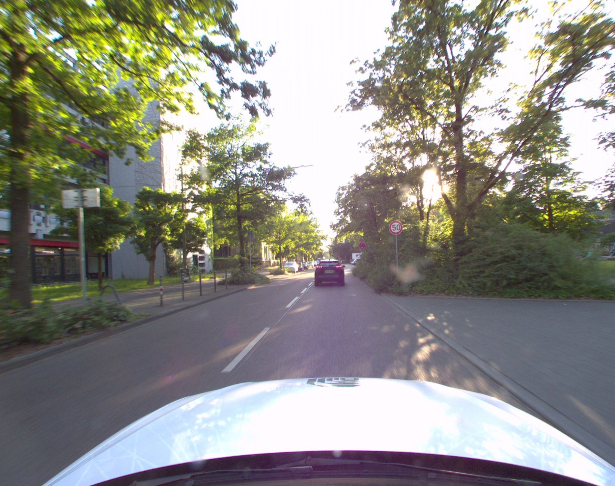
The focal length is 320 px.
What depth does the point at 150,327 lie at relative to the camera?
8021 millimetres

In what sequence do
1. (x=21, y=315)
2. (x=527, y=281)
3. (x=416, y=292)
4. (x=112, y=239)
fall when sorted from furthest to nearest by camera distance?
(x=112, y=239), (x=416, y=292), (x=527, y=281), (x=21, y=315)

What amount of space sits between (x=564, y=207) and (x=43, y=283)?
37.7 metres

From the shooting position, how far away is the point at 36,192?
772 cm

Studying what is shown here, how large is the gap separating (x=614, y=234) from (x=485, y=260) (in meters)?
44.0

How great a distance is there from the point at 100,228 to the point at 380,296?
14777mm

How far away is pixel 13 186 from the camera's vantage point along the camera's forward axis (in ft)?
25.1

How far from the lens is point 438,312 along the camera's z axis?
8.13 meters

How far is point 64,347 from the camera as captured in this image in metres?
6.16

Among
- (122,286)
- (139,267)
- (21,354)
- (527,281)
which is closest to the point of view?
(21,354)

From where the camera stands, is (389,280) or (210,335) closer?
(210,335)

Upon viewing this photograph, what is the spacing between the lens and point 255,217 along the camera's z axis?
81.7 feet

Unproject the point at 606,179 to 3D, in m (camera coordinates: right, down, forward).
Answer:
(14.95, -3.13, 15.08)

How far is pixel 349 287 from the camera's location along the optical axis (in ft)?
56.6

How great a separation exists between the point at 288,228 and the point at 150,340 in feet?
104

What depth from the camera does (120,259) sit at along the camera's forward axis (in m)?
29.9

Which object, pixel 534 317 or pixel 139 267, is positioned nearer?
pixel 534 317

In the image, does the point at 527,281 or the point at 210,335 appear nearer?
the point at 210,335

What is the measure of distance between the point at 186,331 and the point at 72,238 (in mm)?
14542

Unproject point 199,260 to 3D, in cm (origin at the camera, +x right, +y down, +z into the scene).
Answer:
(-1271, 214, 3895)

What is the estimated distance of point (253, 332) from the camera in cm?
680

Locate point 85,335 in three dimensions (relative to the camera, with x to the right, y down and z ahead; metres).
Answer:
(-4.59, 1.92, 6.92)

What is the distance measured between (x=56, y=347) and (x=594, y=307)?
1164 centimetres
